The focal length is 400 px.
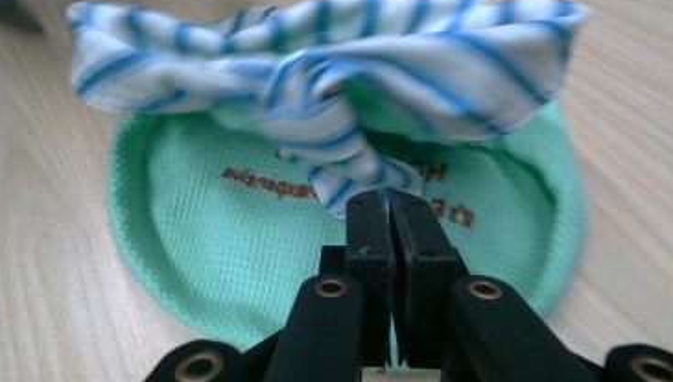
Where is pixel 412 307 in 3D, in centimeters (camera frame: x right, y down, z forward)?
(1.3, 2.1, 7.1)

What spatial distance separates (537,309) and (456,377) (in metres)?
0.07

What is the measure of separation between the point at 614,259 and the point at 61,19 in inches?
11.27

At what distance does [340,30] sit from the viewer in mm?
103

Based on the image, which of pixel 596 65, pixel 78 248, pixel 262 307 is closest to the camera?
pixel 262 307

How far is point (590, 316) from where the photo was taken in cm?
12.6

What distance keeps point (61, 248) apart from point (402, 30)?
14.6 centimetres

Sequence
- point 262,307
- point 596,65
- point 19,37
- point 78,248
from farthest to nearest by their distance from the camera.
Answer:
point 19,37 → point 596,65 → point 78,248 → point 262,307

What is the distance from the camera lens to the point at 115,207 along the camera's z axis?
148mm

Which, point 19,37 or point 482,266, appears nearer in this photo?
point 482,266

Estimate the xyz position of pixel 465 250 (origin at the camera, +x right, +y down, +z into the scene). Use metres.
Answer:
(0.045, 0.020, 0.138)

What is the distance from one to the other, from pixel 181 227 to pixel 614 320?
15.1 cm

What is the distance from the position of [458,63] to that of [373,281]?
0.05 m

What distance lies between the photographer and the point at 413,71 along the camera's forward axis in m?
0.08

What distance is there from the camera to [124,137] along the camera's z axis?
0.15 m

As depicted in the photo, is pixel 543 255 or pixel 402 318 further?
pixel 543 255

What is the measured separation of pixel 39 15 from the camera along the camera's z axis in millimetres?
225

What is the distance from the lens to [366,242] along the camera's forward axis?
0.08 metres

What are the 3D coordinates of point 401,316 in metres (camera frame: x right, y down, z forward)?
(0.012, 0.023, 0.074)

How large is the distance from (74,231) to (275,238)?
8.0 cm

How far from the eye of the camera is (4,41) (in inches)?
8.51

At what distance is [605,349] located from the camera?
0.12 m

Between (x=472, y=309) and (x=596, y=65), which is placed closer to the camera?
(x=472, y=309)
